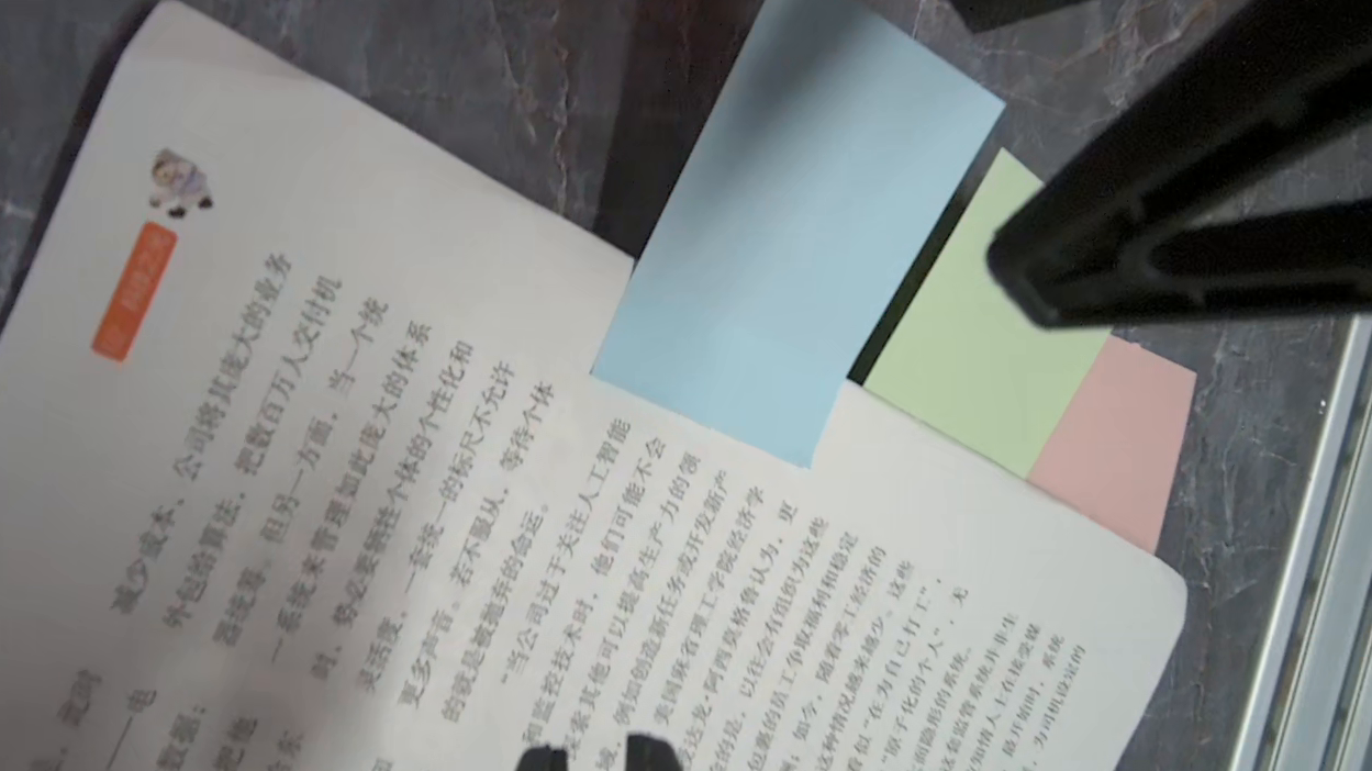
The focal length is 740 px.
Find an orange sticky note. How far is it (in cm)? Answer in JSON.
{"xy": [1106, 462], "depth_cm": 18.9}
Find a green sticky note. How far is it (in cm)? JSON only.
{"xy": [974, 371], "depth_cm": 17.0}
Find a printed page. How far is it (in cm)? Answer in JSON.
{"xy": [301, 549], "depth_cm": 13.0}
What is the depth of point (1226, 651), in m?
0.209
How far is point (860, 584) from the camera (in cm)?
16.5
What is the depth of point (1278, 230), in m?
0.086
